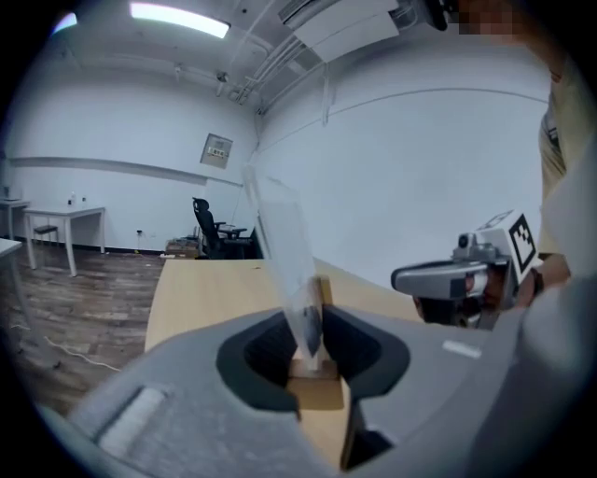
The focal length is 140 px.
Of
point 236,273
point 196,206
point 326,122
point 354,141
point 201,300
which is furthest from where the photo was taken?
point 196,206

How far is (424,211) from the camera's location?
613 mm

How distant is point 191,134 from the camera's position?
1.604 m

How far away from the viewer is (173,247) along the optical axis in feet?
5.603

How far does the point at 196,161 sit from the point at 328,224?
2355 mm

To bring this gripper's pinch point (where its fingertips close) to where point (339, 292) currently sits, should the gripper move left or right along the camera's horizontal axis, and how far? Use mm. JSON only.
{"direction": "right", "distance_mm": 150}

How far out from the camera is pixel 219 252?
1519 millimetres

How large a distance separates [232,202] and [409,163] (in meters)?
2.594

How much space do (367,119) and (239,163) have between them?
2230mm

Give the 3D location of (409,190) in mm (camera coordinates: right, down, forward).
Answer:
(608, -259, 673)

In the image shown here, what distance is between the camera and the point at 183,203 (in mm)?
1891

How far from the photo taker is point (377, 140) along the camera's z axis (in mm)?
813

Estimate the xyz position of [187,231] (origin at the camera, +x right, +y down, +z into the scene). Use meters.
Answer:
(-2.025, -0.087, 2.046)

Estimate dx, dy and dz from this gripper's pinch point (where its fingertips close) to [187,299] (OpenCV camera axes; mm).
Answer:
(-357, 136, 217)

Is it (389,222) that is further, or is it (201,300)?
(389,222)

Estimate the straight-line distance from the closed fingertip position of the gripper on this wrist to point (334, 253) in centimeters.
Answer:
95.7

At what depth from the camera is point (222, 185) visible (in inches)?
86.39

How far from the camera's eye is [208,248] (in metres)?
1.704

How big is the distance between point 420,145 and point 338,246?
0.867 metres

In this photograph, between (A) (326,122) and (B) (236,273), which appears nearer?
(B) (236,273)

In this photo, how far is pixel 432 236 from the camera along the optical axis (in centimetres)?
57.9

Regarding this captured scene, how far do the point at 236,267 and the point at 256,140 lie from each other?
2.674m

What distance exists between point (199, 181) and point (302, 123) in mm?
1895

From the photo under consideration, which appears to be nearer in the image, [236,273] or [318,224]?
[236,273]

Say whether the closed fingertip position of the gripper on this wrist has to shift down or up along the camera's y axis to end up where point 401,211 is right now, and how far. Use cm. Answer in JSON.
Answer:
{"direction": "up", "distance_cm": 19.5}

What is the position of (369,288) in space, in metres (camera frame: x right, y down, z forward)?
(0.351, 0.282, 0.682)

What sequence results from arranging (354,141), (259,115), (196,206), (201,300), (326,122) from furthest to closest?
(259,115) → (196,206) → (326,122) → (354,141) → (201,300)
